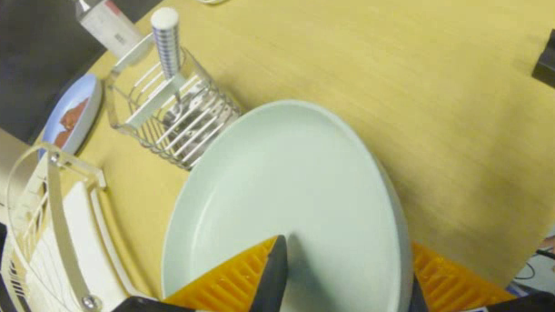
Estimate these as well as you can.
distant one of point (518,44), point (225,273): Point (518,44).
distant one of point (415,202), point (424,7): Point (424,7).
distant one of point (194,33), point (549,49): Point (194,33).
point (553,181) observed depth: 131 millimeters.
